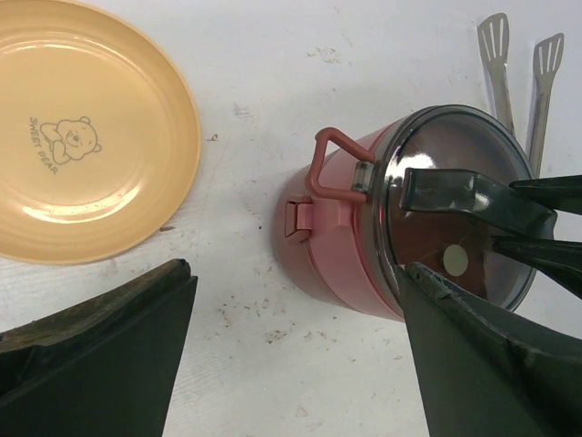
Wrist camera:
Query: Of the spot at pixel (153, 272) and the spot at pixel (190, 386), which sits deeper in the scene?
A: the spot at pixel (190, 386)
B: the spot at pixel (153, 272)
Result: A
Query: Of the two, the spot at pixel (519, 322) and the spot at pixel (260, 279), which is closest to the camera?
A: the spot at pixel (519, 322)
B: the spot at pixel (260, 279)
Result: A
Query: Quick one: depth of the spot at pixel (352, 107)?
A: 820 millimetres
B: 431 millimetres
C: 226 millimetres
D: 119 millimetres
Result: B
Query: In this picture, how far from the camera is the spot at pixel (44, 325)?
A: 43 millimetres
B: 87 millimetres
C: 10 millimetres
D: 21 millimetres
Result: B
